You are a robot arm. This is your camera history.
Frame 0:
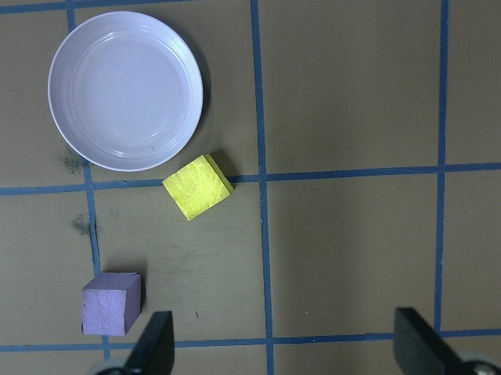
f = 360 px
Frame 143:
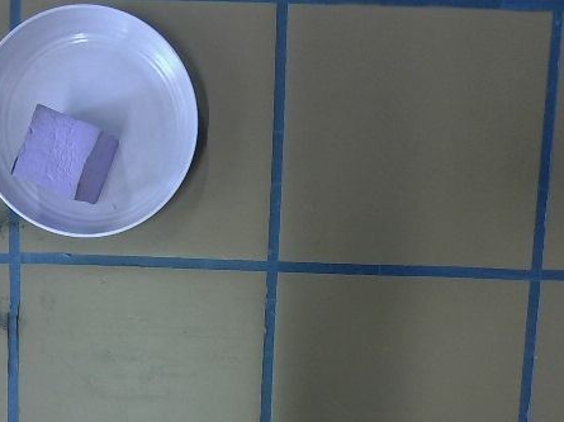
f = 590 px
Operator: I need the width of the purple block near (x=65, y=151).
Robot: Something like 0.076 m.
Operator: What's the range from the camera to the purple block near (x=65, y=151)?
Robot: Approximately 0.475 m.
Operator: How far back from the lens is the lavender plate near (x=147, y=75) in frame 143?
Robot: 0.525 m, roughly.
